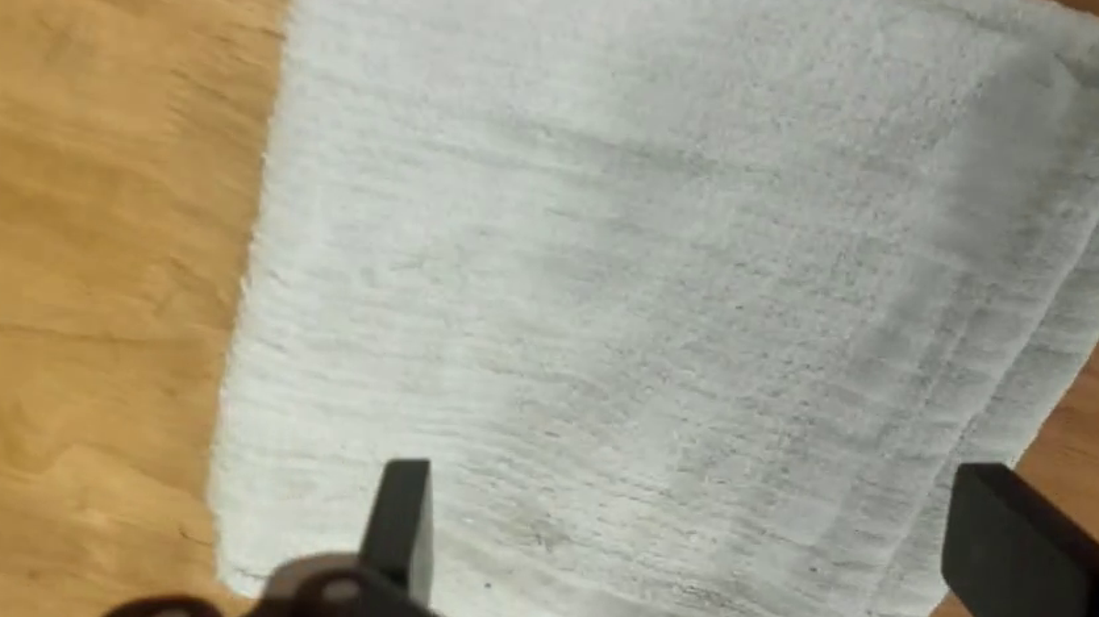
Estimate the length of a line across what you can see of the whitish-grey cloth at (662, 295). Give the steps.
Actual size ~ 21.7 cm
Edge pixels: (265, 179), (1050, 409)
Size in the image = sqrt((1050 - 265)**2 + (409 - 179)**2) = 818 px
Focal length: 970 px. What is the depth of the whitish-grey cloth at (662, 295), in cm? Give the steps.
Depth = focal length * actual size / size in the image = 970 * 21.7 / 818 = 25.7 cm
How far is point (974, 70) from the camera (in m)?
0.221
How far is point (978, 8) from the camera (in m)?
0.216
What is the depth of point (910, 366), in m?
0.258
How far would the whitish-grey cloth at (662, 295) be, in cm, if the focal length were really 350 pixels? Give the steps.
Depth = focal length * actual size / size in the image = 350 * 21.7 / 818 = 9.3 cm
